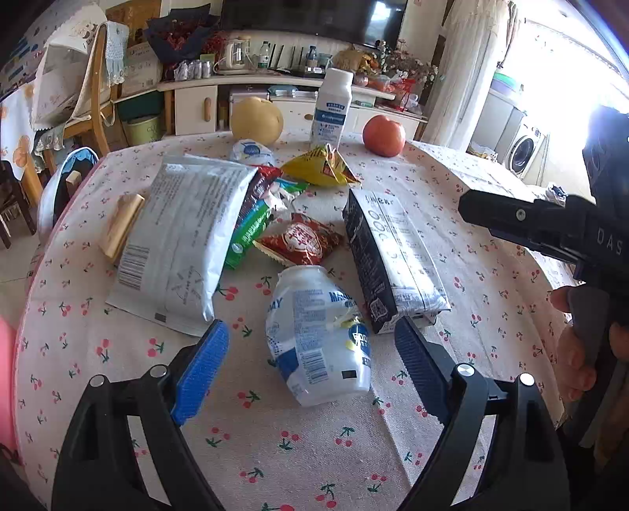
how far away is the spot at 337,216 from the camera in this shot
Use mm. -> Approximately 246 mm
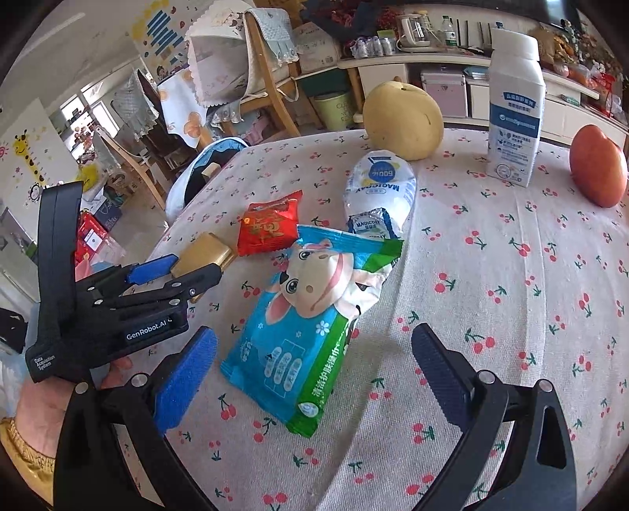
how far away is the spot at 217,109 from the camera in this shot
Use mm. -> Approximately 1111 mm
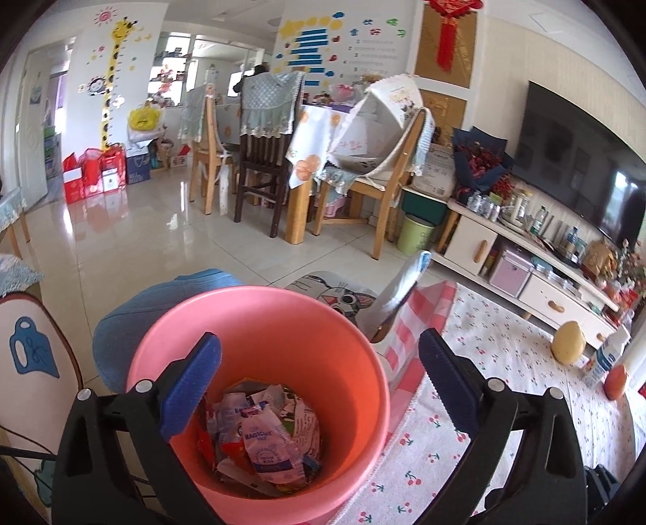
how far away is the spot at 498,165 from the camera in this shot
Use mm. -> Approximately 1039 mm
